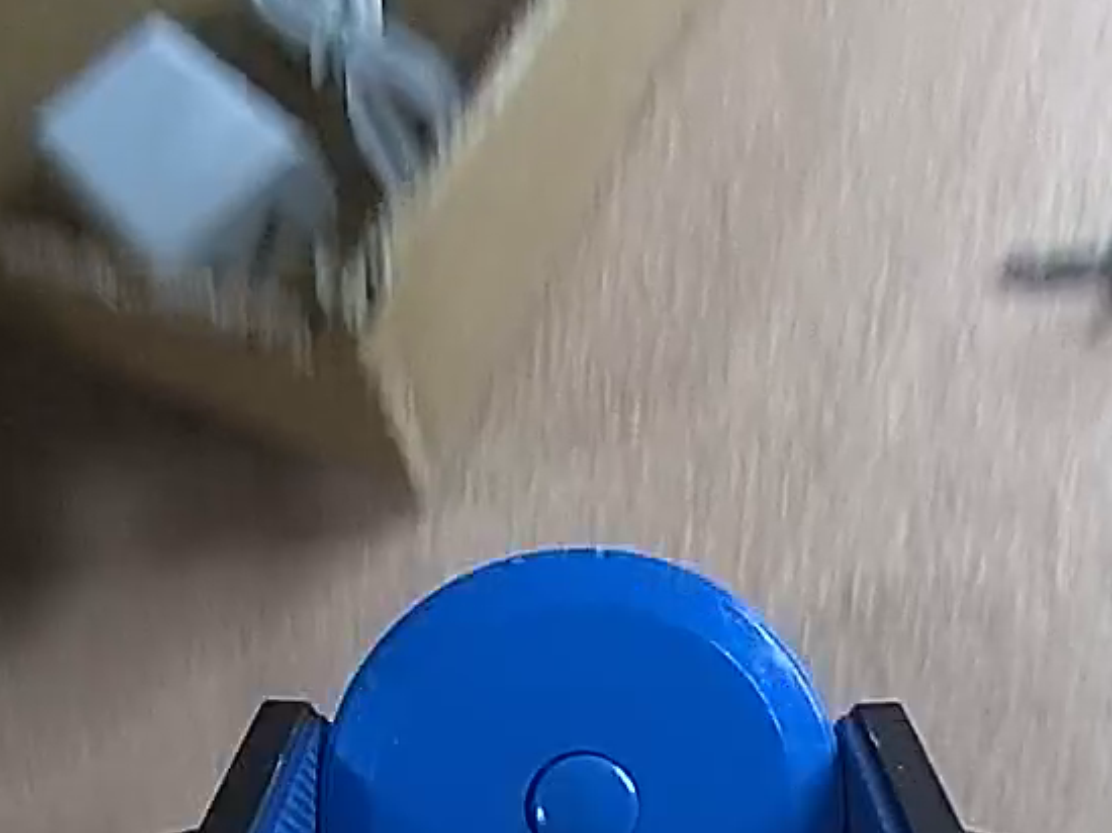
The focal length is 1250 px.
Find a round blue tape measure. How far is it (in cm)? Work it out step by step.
Position in the image: (575, 771)
Opposite edges: (322, 805), (838, 805)
Apparent span = 838 - 322 = 516 px
Real span ≈ 4.7 cm
Depth = focal length × real span / apparent span = 1250 × 4.7 / 516 = 11.4 cm
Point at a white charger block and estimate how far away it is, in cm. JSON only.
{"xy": [182, 160], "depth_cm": 19.8}
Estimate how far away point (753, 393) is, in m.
0.209
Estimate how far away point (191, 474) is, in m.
0.207
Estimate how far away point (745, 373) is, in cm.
21.0
